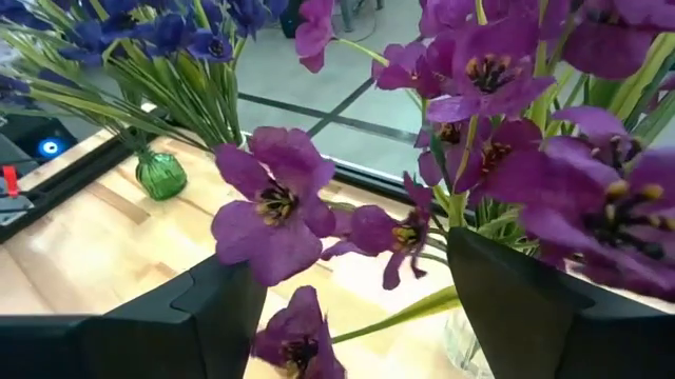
Check if the spot at (156, 330) is closer to camera than the spot at (271, 228). Answer: yep
How far is the spot at (123, 320) from me, looking through this camera? Answer: 4.0 cm
How much depth separates the spot at (523, 359) from the spot at (350, 198)? Answer: 40.5 cm
how far away is the spot at (178, 272) from the camera in this shot Answer: 44.1 cm
What's the depth to the spot at (409, 39)? Answer: 284.9 cm
How far are the spot at (178, 272) and the spot at (409, 39) from each other? Answer: 287.1 cm
